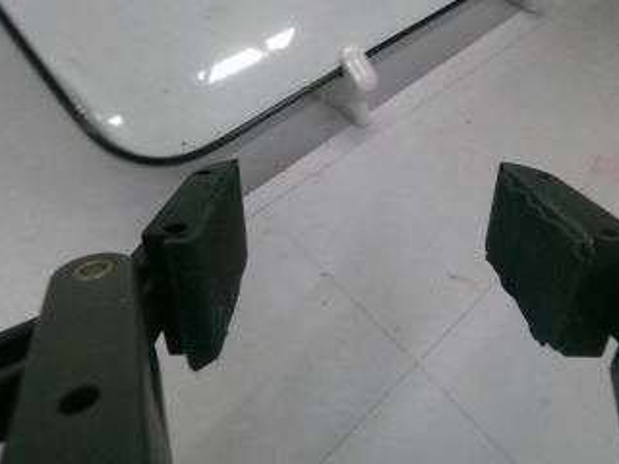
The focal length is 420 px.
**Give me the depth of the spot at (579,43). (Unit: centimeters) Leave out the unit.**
25.8

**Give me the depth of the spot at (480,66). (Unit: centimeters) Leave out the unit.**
24.4

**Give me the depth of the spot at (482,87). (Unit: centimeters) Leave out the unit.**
23.4

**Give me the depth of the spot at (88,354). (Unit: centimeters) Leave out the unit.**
5.9

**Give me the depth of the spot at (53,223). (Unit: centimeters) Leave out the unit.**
18.7

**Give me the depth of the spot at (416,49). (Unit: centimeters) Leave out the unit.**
25.1

